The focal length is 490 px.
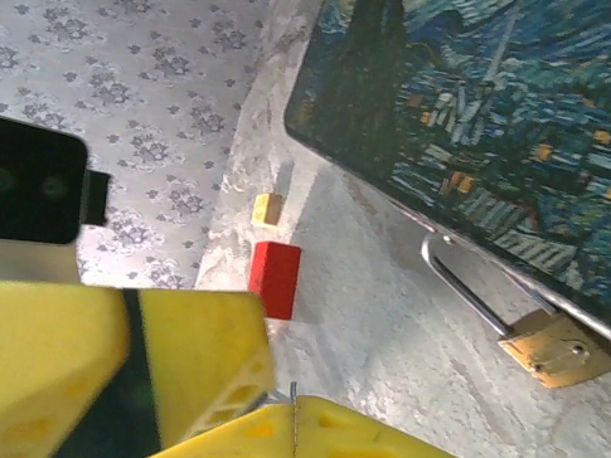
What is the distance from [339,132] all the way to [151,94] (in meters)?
0.50

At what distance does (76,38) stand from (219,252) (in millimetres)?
313

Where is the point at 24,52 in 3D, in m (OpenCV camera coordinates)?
(-0.332, -0.209, 0.569)

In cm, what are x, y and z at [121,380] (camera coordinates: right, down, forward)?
(-4.1, 3.4, 10.7)

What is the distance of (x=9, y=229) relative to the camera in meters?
0.16

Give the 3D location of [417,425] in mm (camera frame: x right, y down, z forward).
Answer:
(56, 99, 245)

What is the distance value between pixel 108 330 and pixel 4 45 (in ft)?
1.99

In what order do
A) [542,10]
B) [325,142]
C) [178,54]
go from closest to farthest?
[542,10] → [325,142] → [178,54]

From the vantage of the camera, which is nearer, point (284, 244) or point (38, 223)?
point (38, 223)

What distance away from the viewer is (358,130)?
0.19 metres

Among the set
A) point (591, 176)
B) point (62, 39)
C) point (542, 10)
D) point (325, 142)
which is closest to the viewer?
point (591, 176)

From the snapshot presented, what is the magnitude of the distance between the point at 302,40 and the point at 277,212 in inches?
7.08

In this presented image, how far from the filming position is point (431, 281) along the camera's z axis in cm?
26.0

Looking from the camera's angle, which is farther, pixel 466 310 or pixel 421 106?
pixel 466 310

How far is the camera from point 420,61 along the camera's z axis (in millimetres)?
161

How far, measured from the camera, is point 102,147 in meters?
0.62

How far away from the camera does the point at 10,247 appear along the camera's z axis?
169 millimetres

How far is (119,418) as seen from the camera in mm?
114

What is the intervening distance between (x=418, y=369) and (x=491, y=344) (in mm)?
48

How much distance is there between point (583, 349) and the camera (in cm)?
16.4

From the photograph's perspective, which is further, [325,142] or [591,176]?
[325,142]

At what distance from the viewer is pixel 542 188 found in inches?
4.32

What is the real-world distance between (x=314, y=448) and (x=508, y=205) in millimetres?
75
